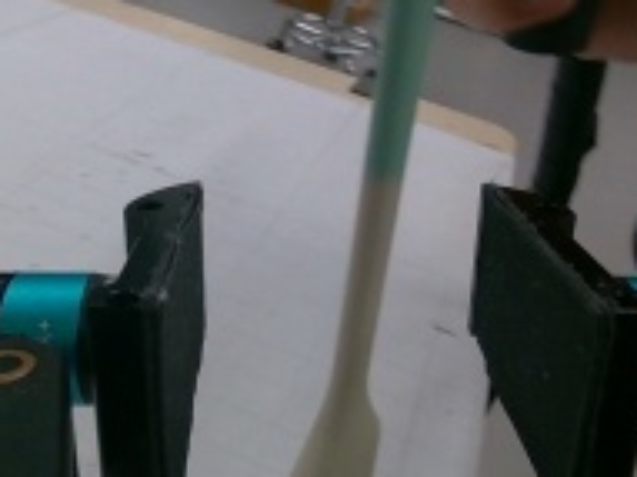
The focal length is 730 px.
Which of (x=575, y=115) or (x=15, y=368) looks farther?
(x=575, y=115)

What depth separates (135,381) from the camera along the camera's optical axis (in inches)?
2.94

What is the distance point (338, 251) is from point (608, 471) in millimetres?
302

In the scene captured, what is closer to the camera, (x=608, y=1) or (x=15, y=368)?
(x=15, y=368)

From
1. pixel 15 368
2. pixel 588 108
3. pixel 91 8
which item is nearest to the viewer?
pixel 15 368

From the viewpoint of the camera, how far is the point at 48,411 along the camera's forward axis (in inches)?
2.42

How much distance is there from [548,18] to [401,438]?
16.3 centimetres

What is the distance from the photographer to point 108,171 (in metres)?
0.38

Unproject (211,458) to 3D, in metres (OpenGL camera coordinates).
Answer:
(-0.037, -0.076, -0.251)

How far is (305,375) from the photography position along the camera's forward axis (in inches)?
11.65

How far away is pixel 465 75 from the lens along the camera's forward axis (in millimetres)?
2622

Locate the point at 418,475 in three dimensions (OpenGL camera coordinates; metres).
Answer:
(0.036, -0.086, -0.270)

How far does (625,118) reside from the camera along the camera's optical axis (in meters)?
2.71

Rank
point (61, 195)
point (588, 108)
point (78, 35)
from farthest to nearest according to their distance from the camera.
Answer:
point (78, 35) > point (61, 195) > point (588, 108)

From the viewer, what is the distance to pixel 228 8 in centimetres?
256.7

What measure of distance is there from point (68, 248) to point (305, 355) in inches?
4.65

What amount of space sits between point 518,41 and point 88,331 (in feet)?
0.54

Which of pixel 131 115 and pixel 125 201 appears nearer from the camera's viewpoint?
pixel 125 201

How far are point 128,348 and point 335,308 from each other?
0.27 m

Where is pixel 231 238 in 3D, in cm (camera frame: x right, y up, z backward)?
(-4.4, 0.0, -36.2)

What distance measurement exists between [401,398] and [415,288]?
0.262 feet

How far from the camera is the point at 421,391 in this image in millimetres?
306

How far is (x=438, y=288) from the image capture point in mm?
373
